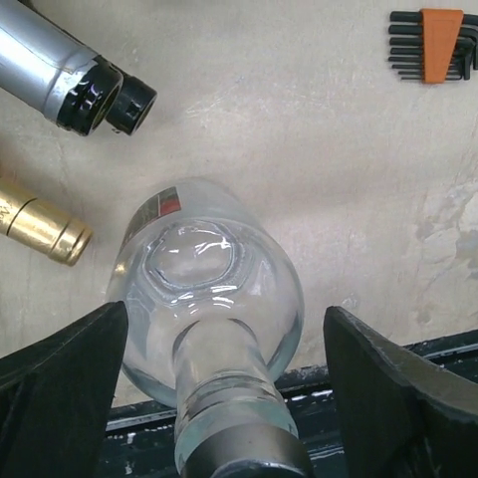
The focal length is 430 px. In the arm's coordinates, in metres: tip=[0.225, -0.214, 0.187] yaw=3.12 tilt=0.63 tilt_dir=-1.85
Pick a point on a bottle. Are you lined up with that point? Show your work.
Bottle: at (204, 283)
Spot straight below the gripper: (215, 287)
Offset right in the image ~ -0.004 m
Offset up in the image ~ 0.001 m
Image right, in the arm's axes = (cos(yaw), sin(yaw)) = (cos(3.12), sin(3.12)) = (-1.000, 0.022)
Image up, in the arm's axes = (-sin(yaw), cos(yaw)) = (-0.022, -1.000)
Move = offset right * image right + offset up * image up = -0.004 * (-1.000, 0.022) + 0.001 * (-0.022, -1.000) = (0.004, -0.001) m
Goal = tip + move = (0.225, -0.214) + (0.004, -0.001) = (0.229, -0.215) m
Length of the move = sqrt(0.004**2 + (-0.001)**2) = 0.004 m
Lined up (within 0.02 m)? 0.004 < 0.02, so yes
